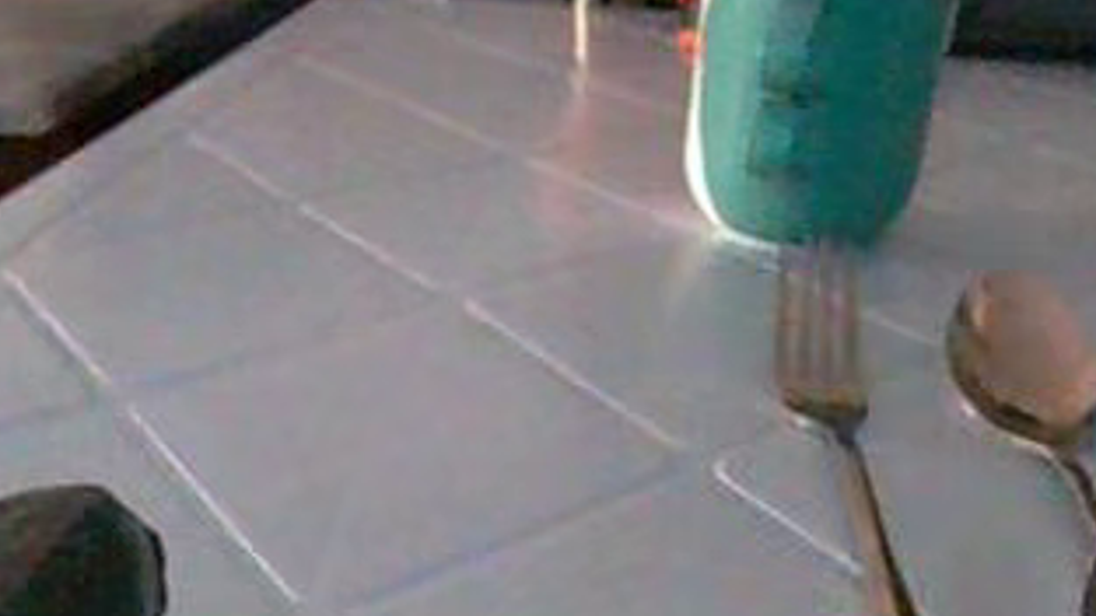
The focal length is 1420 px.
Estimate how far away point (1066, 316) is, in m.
0.365
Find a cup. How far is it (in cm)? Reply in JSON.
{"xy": [821, 19], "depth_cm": 41.2}
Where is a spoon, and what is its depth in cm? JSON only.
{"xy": [1024, 362], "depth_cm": 35.0}
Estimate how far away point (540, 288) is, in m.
0.417
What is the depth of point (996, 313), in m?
0.364
